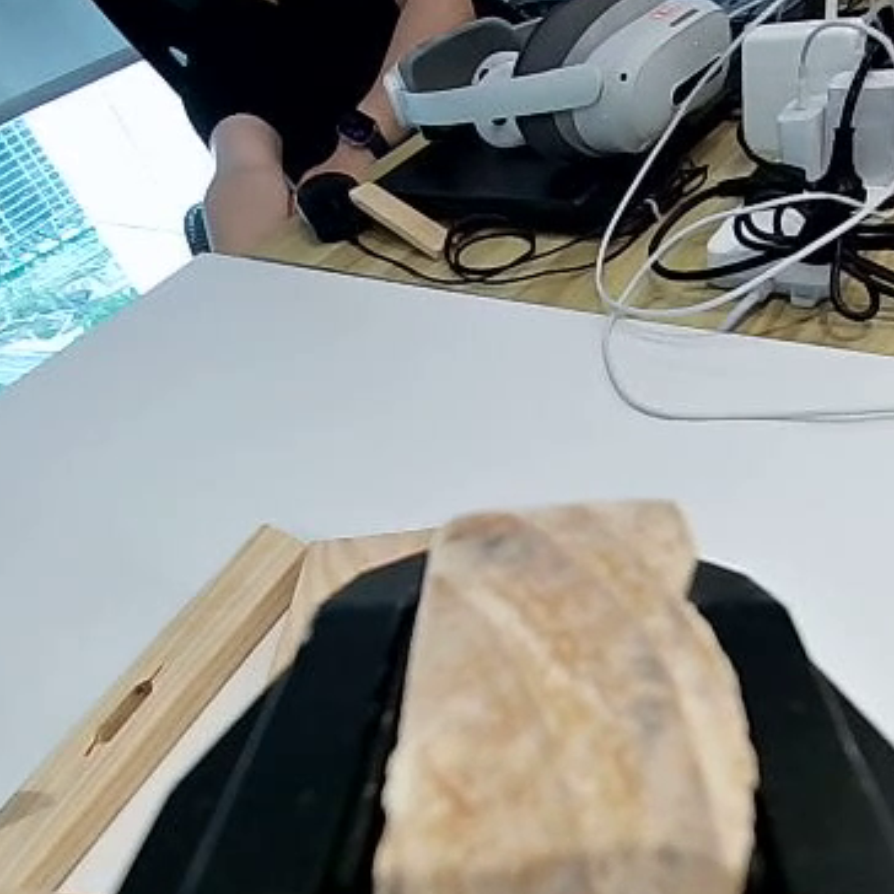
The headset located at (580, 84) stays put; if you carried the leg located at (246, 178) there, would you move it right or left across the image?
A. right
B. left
A. right
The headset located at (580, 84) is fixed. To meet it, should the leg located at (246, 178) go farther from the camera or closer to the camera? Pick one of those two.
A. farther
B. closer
B. closer
